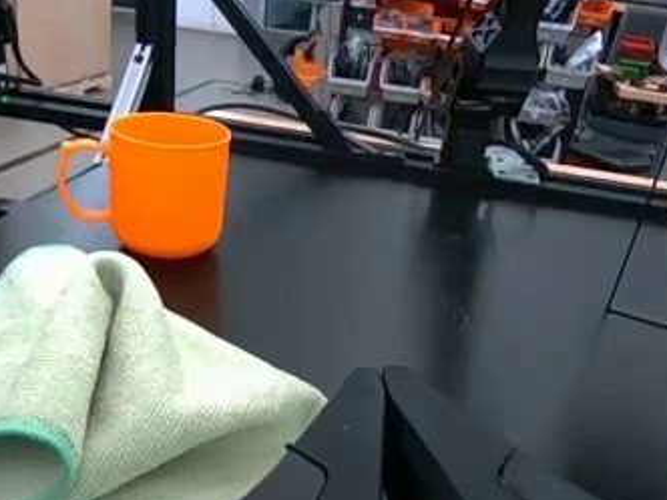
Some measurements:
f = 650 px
3D dist the spot at pixel x=533, y=125 to the spot at pixel x=416, y=346:
1.91 metres
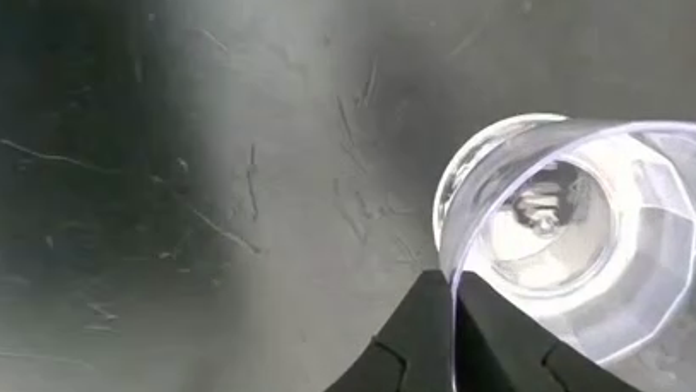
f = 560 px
3D dist the spot at pixel x=356, y=255 to the spot at pixel x=614, y=261:
0.10 metres
